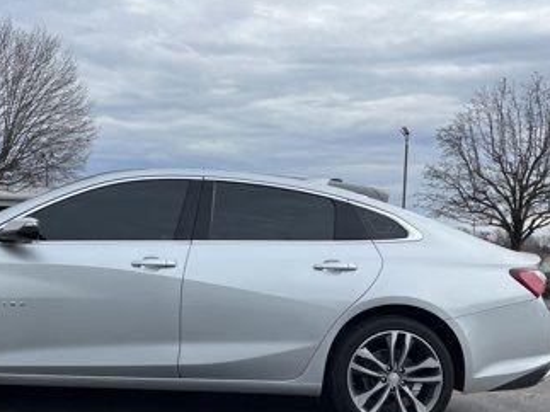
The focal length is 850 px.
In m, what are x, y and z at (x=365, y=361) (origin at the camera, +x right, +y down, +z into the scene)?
(0.53, 0.92, 4.99)

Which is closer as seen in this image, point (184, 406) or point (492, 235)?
point (184, 406)

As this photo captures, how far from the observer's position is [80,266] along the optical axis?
4.90 meters

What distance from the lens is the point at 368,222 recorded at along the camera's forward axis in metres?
5.25

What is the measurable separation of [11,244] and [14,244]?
0.08ft

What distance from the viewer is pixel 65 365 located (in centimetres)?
485

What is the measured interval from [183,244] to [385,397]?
1.50 meters

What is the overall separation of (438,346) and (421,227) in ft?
2.49

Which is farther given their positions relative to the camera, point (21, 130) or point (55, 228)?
point (21, 130)

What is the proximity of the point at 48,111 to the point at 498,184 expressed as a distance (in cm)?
1855

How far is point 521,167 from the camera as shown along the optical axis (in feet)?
118

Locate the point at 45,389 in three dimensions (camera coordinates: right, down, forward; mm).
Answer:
(-1611, 1283, 5764)

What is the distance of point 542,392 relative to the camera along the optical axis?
712cm

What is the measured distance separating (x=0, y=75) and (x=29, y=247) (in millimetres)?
25161

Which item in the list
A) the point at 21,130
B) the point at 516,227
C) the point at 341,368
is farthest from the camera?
the point at 516,227

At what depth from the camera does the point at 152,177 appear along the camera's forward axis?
17.2ft

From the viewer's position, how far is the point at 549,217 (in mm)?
35943

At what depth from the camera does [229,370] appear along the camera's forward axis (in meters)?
4.94

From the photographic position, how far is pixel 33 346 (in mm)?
4863

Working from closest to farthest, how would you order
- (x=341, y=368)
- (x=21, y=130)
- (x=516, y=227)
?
(x=341, y=368), (x=21, y=130), (x=516, y=227)

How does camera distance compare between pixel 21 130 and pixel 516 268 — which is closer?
pixel 516 268

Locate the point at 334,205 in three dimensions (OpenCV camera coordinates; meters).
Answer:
(0.36, 0.00, 5.27)

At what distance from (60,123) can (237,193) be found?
83.9 ft
